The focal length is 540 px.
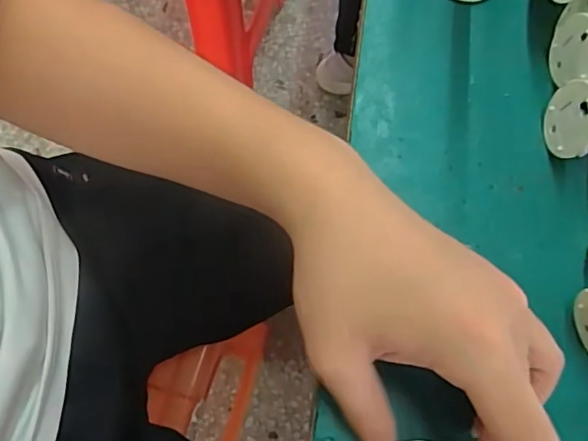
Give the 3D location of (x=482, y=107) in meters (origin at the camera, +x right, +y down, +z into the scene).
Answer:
(0.105, -0.063, 0.305)

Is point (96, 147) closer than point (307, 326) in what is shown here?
No

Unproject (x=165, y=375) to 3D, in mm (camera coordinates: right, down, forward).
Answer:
(-123, 147, 505)

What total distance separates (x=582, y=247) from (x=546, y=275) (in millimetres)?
25

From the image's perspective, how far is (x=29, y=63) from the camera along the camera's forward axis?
0.873ft

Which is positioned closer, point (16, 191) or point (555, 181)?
point (555, 181)

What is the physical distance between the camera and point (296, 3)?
126.7cm

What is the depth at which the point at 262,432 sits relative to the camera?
936 millimetres

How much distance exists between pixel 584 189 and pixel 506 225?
49 mm

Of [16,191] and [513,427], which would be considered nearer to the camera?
[513,427]

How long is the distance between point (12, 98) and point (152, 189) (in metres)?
0.134

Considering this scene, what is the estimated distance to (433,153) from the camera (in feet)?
0.963

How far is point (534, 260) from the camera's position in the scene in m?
0.280

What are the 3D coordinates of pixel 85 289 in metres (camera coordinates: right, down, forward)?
(-0.145, 0.048, 0.366)

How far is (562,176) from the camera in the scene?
0.971 feet

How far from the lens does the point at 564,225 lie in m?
0.286

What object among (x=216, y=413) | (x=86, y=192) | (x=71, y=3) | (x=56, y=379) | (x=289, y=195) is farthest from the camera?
(x=216, y=413)

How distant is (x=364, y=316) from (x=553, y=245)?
0.451 ft

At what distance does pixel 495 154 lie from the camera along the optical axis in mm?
296

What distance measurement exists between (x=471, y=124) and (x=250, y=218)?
0.187 metres

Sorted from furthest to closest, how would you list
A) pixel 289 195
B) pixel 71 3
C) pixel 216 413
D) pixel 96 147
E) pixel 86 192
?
pixel 216 413 > pixel 86 192 > pixel 96 147 > pixel 71 3 > pixel 289 195

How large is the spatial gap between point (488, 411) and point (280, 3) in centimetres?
119.9

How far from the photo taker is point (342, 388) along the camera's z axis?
21.5 centimetres
